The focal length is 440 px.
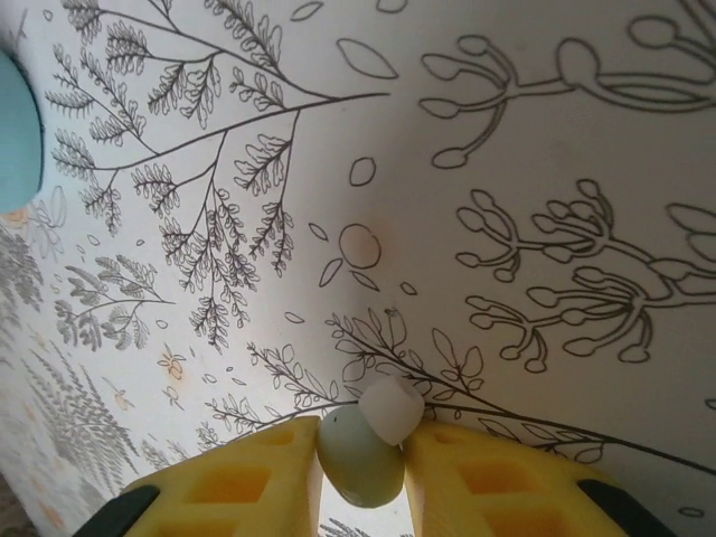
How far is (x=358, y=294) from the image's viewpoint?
8.4 centimetres

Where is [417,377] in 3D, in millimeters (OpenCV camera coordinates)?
(11, 21, 84)

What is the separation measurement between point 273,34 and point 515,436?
8.1 centimetres

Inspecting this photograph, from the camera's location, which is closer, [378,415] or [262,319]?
[378,415]

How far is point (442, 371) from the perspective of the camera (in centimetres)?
8.0

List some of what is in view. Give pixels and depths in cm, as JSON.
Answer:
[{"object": "pale green earbud", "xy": [358, 459], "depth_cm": 8.3}]

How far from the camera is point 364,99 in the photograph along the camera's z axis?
6.8 cm

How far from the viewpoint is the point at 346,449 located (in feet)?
0.275

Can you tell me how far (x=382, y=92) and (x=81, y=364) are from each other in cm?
20.0

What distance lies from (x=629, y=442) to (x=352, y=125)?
2.54 inches

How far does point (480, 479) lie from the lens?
0.072m

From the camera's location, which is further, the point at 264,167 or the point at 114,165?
the point at 114,165

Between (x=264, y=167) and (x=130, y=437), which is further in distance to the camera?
(x=130, y=437)

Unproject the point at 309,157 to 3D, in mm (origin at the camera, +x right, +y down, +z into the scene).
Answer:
(-9, -20, 78)

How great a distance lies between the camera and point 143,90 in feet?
0.322

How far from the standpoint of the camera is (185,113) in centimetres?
9.3

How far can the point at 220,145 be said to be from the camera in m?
0.091

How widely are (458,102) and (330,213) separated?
0.031 metres
